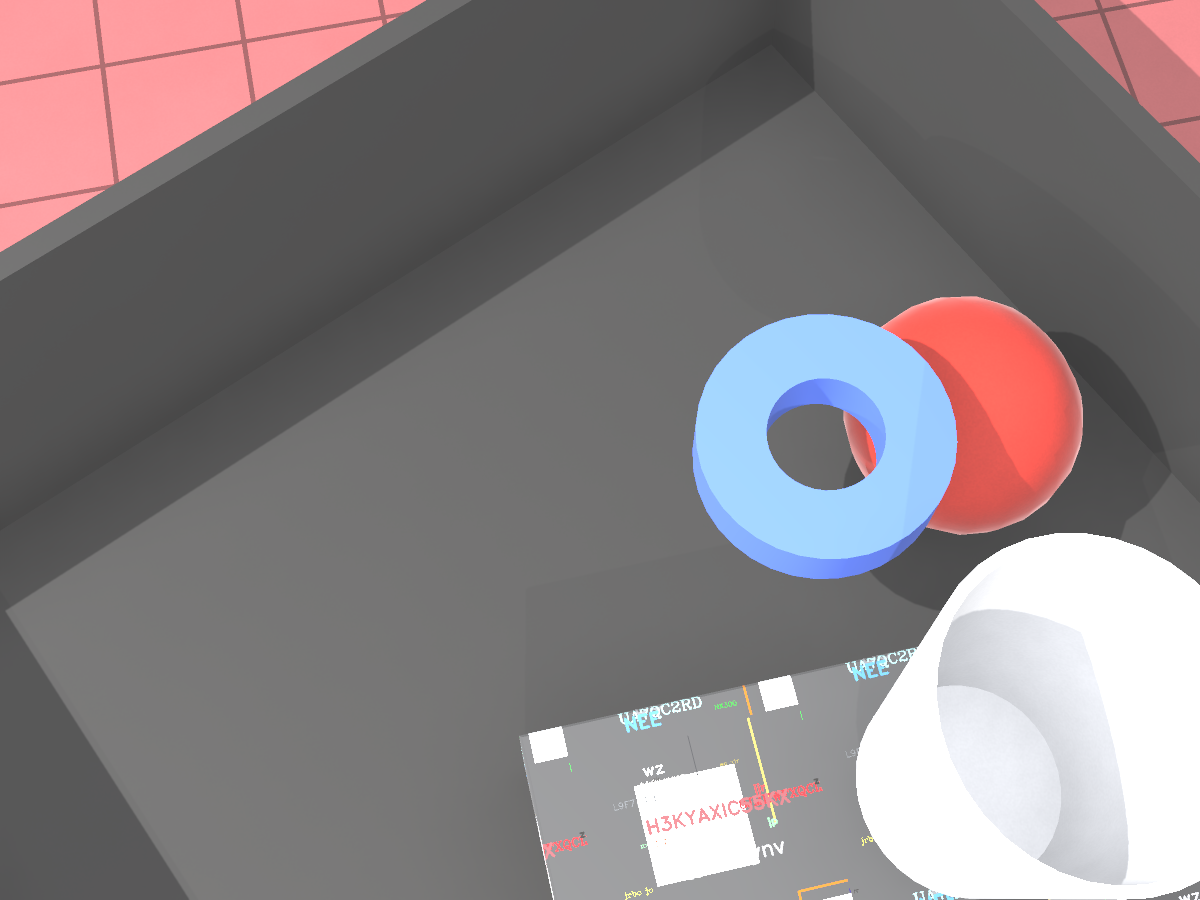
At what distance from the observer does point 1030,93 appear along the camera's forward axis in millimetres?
527

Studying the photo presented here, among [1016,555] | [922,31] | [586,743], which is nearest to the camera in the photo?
[1016,555]

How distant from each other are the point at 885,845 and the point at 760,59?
0.949 feet

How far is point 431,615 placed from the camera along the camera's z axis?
565 millimetres

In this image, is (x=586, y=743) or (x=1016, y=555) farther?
(x=586, y=743)

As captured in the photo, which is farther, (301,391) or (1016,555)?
(301,391)

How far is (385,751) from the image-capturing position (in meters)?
0.549

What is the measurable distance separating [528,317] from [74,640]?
17.5 centimetres

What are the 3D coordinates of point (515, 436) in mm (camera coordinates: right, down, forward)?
(-27, -4, 589)

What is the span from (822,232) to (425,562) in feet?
0.567

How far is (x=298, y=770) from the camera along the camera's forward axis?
1.793ft

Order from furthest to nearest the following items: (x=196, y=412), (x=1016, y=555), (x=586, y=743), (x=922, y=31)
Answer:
(x=196, y=412) → (x=922, y=31) → (x=586, y=743) → (x=1016, y=555)

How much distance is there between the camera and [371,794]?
1.783 ft

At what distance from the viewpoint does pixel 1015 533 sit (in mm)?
575

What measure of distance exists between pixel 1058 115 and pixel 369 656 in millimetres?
255

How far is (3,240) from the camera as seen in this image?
2.041ft

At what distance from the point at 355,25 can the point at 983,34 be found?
235 mm

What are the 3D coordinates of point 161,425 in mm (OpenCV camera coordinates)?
(-139, -8, 589)

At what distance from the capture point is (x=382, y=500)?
58.1 cm

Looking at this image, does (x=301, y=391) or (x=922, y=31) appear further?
(x=301, y=391)

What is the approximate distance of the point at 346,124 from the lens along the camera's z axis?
0.523 meters

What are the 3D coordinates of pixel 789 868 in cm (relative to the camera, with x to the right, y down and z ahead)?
(5.1, 11.2, 49.7)
